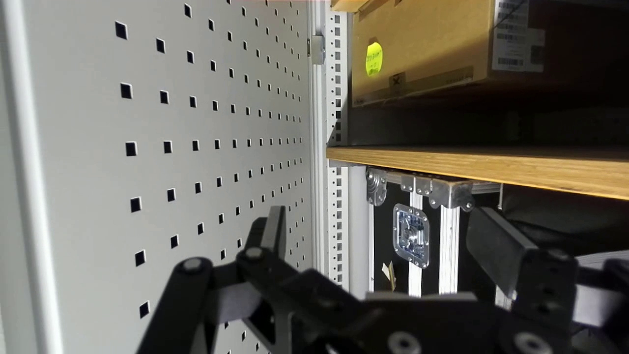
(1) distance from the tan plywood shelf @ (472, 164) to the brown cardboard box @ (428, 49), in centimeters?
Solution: Roughly 23.3 centimeters.
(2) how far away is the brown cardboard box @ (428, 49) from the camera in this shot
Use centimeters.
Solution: Roughly 49.0 centimeters.
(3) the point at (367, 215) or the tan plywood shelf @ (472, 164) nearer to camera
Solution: The tan plywood shelf @ (472, 164).
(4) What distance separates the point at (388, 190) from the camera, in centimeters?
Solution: Roughly 67.8 centimeters.
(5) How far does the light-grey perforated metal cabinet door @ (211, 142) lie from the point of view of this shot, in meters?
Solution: Roughly 0.324 meters.
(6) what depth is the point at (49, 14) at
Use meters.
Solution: Roughly 0.169 meters.
